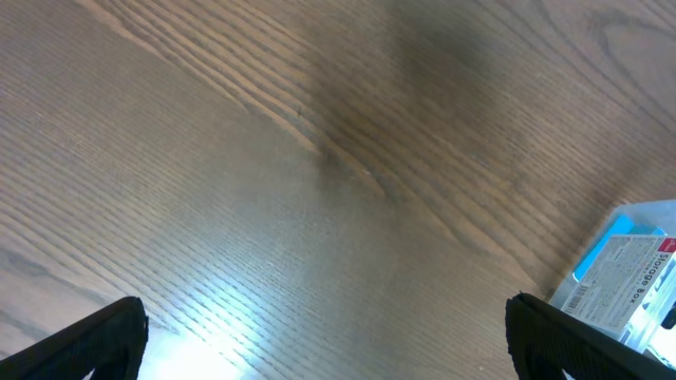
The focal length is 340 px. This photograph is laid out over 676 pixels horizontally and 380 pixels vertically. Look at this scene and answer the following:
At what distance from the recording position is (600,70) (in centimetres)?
32.7

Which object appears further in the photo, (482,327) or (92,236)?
(482,327)

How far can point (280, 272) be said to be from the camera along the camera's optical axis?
0.932ft

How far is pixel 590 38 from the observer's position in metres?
0.33

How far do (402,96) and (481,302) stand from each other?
0.19 m

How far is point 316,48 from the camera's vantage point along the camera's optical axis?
30.0 cm

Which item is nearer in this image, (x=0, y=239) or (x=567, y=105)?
(x=0, y=239)

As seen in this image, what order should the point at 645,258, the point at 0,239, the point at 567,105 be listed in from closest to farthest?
the point at 645,258 → the point at 0,239 → the point at 567,105

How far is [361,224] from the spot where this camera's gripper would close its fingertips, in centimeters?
19.9

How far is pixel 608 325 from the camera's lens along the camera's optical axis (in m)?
0.23

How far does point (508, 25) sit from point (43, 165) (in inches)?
16.59

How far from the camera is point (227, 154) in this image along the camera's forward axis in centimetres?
28.7

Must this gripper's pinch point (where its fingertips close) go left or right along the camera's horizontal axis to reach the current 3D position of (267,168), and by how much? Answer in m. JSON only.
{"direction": "left", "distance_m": 0.060}

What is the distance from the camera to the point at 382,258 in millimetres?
293

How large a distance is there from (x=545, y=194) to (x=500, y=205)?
0.05m

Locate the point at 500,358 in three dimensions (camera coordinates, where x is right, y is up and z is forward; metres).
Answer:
(0.140, -0.146, 0.297)

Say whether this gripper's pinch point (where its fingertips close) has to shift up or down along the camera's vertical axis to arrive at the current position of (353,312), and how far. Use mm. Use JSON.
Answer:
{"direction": "down", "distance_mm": 69}

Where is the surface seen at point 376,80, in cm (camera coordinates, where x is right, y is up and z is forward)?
(3.2, 9.8, 30.4)

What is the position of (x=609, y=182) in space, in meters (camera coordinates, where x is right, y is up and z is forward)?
(0.254, 0.008, 0.320)

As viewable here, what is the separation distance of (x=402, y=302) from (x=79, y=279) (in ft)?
0.86

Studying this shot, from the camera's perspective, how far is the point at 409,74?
0.31 meters

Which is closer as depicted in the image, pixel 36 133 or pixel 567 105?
pixel 36 133

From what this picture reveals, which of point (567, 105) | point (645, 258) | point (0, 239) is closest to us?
point (645, 258)

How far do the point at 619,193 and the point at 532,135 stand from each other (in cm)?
10.1

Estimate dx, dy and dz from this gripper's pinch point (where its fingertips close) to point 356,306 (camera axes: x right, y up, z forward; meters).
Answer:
(0.015, -0.064, 0.193)

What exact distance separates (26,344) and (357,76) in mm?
340

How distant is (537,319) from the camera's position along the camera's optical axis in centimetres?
7.6
